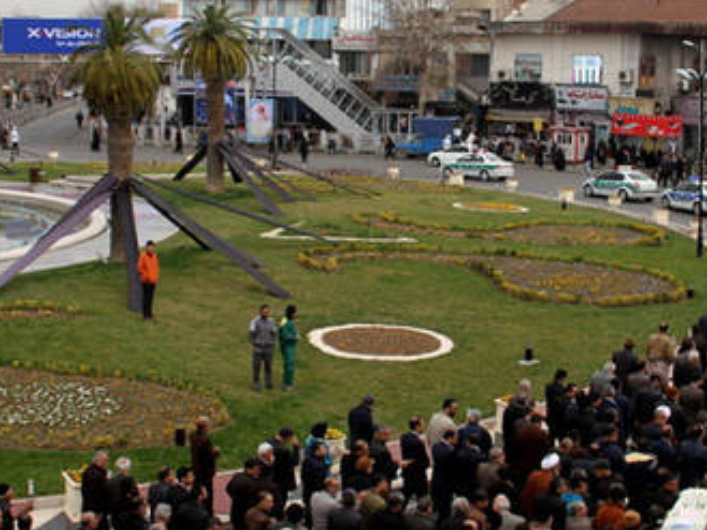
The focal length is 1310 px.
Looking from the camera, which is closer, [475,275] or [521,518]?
[521,518]

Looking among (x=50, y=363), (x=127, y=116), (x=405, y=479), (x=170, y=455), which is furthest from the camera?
(x=127, y=116)

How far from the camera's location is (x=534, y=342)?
2849 cm

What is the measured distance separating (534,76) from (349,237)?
136 ft

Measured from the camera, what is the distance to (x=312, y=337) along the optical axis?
27.7 metres

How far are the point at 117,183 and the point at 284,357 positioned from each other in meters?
10.6

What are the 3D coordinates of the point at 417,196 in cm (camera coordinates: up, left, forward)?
(271, -253, 5154)

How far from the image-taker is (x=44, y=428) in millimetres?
21402

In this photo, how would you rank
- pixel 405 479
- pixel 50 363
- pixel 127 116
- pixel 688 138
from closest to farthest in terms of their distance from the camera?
1. pixel 405 479
2. pixel 50 363
3. pixel 127 116
4. pixel 688 138

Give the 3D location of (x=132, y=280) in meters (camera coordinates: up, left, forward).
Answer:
(-0.33, 4.93, 29.23)

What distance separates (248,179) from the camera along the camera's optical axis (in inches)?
1707

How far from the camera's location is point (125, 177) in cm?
3258

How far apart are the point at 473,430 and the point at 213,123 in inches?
1312

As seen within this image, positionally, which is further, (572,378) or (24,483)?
(572,378)

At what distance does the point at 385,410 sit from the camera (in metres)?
23.1

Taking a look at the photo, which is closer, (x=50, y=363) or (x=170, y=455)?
(x=170, y=455)

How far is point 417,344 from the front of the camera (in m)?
27.7

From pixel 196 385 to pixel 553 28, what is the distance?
5683 centimetres

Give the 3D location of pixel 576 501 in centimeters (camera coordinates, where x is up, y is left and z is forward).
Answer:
(-256, -242, 1425)

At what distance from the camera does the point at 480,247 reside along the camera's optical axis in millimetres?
39006

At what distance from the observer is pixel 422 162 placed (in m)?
72.3

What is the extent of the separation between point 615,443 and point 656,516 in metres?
2.23

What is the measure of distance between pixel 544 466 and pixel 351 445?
106 inches
